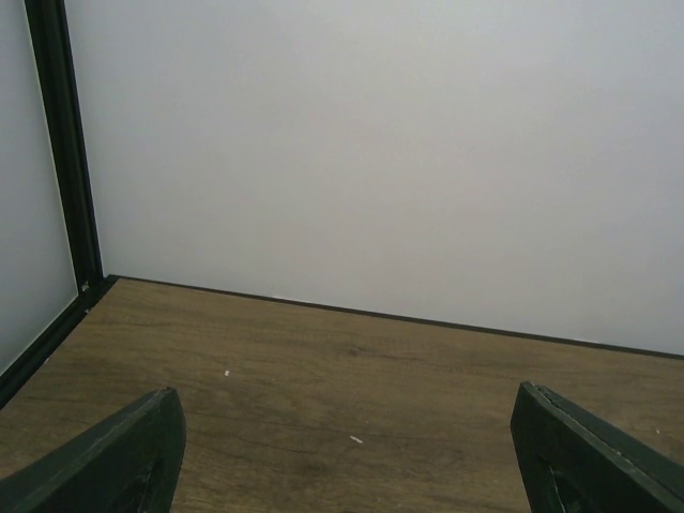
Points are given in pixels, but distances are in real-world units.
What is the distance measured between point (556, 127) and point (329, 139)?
0.315 metres

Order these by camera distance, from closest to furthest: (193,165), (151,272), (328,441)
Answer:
(328,441)
(193,165)
(151,272)

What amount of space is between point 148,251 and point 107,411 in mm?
289

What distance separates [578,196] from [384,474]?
480 millimetres

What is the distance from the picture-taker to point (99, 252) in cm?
68.0

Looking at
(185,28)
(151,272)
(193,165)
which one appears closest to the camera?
(185,28)

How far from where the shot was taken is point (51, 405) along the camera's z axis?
0.455 m

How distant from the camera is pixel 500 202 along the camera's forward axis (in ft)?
2.058

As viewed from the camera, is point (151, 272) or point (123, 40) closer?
point (123, 40)

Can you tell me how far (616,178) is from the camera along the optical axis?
0.605 metres

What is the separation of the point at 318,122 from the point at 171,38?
0.212 metres

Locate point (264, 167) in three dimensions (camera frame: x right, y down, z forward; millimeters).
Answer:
(-112, -129, 610)

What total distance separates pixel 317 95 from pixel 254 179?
0.495 ft

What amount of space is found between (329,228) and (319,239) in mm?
24

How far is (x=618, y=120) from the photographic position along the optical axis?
567mm

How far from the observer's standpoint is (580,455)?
0.224ft

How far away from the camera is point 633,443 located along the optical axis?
2.51 inches

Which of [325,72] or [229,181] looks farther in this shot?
[229,181]

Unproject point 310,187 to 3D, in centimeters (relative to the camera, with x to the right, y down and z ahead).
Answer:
(-4.6, -10.1, 62.3)

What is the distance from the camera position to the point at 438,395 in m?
0.560

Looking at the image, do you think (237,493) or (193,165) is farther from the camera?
(193,165)

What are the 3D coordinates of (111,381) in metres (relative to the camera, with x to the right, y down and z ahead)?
(-0.273, 0.148, 0.494)

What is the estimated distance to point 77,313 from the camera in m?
0.621
